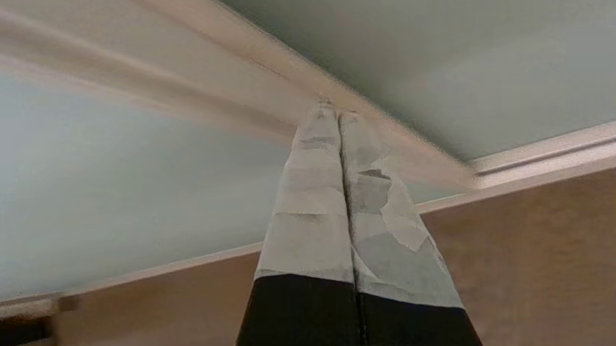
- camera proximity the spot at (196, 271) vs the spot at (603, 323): spot at (603, 323)
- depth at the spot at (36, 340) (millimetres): 1089
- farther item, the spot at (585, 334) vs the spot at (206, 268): spot at (206, 268)
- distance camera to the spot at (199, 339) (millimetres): 922
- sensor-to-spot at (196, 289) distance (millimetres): 939
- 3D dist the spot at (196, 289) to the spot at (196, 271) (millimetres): 35
